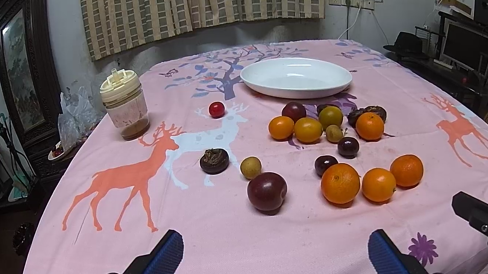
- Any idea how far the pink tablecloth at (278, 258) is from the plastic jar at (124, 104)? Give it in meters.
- 0.356m
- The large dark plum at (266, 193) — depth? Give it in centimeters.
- 22.0cm
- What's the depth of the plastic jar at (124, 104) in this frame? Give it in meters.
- 0.322m
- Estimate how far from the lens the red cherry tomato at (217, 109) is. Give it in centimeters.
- 39.2cm
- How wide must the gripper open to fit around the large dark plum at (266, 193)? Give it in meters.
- 0.040m
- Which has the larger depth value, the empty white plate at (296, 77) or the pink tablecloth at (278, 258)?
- the empty white plate
